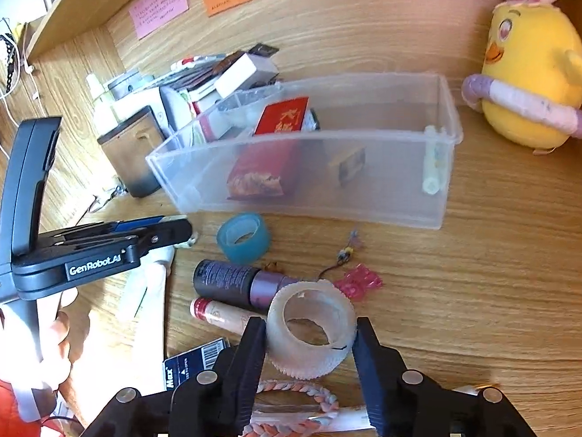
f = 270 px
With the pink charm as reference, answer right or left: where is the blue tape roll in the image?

Left

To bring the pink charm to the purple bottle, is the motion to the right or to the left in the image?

Left

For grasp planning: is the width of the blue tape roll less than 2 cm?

No

